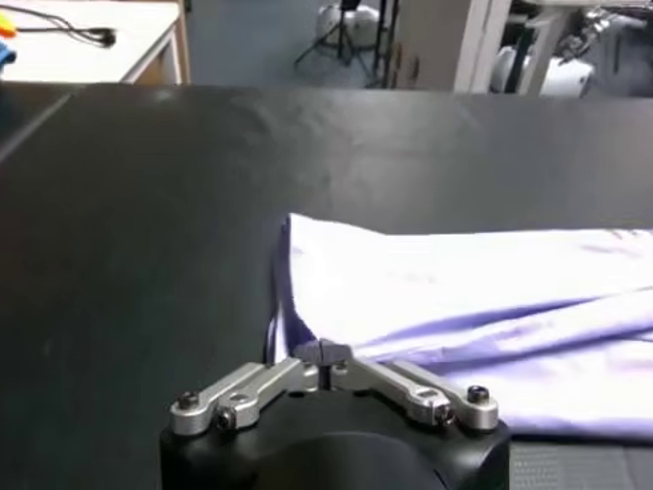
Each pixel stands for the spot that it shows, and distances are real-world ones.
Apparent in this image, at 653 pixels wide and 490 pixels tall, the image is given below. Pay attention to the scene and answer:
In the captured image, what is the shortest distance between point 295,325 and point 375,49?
11.068 ft

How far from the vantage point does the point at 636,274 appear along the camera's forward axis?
328mm

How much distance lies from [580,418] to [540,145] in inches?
14.32

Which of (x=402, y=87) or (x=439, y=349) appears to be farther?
(x=402, y=87)

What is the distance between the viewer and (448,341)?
265 mm

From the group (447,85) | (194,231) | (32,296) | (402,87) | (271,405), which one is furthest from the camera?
(402,87)

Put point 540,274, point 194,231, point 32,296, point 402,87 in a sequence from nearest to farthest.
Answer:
point 32,296, point 540,274, point 194,231, point 402,87

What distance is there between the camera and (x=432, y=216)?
0.394 metres

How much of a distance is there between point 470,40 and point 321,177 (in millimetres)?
1046

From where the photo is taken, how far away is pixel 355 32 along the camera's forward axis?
3.502 metres

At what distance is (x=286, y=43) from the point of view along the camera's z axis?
373.7cm

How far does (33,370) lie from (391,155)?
0.376 metres

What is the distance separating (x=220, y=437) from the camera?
6.02 inches

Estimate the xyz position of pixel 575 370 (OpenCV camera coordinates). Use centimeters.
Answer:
(14.5, 7.3, 26.2)

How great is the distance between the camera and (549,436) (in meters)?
0.239

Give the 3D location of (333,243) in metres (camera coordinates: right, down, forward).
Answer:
(0.005, -0.001, 0.337)

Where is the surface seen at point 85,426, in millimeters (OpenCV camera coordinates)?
(-127, 95, 221)

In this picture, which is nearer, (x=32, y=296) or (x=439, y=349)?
(x=439, y=349)

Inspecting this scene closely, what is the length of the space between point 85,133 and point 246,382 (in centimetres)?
41.8

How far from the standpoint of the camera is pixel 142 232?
1.148 feet

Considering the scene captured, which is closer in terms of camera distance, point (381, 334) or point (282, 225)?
point (381, 334)

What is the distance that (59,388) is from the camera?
9.33 inches

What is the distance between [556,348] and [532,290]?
0.161ft
